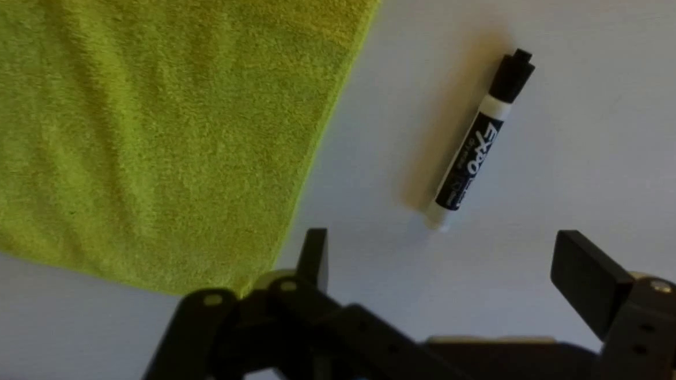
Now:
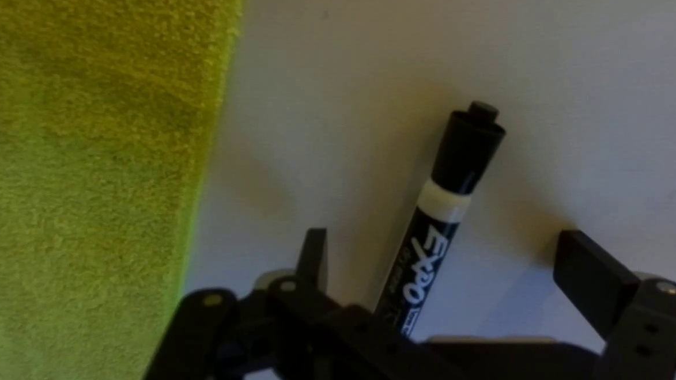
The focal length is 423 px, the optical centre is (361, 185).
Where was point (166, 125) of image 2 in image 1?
[323, 62]
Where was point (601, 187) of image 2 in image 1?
[578, 101]
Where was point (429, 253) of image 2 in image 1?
[486, 140]
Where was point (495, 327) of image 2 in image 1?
[509, 195]
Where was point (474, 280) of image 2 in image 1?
[500, 163]
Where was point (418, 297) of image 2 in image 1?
[475, 169]
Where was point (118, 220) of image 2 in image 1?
[273, 130]
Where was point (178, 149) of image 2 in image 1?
[328, 78]
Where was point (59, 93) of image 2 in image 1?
[252, 38]
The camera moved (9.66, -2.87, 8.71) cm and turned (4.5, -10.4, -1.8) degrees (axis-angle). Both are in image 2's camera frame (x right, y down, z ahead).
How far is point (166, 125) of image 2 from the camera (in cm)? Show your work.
In image 1: (323, 62)
Lens distortion: small
With the camera's turn undone = (323, 62) rotated by (-4.5, 10.4, 1.8) degrees = (403, 97)
Disparity in x = 403 - 166 = 237 px
Pixels from centre = 403 - 361 = 42 px
Depth = (focal length * move right - pixels from centre * move ahead) / disparity = (423 * 9.66 - 42 * 8.71) / 237 = (4086.18 - 365.82) / 237 = 3720.36 / 237 = 15.7 cm
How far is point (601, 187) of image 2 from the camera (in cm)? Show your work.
In image 1: (578, 101)
Lens distortion: small
With the camera's turn undone = (578, 101) rotated by (-4.5, 10.4, 1.8) degrees = (685, 136)
Disparity in x = 685 - 601 = 84 px
Pixels from centre = 685 - 361 = 324 px
Depth = (focal length * move right - pixels from centre * move ahead) / disparity = (423 * 9.66 - 324 * 8.71) / 84 = (4086.18 - 2822.04) / 84 = 1264.14 / 84 = 15.0 cm
